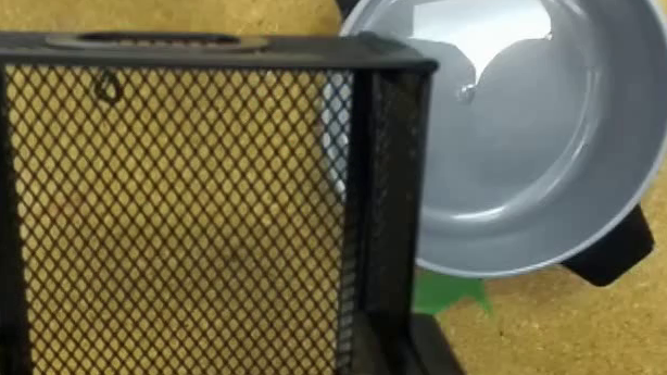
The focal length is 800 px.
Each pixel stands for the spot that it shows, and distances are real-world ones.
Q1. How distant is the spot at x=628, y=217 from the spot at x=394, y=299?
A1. 16.3 centimetres.

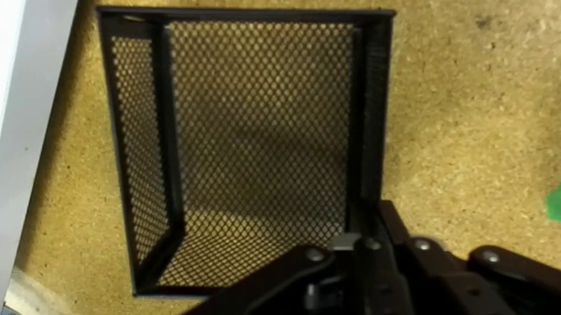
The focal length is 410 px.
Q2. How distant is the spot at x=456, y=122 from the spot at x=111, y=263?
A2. 22.8 centimetres.

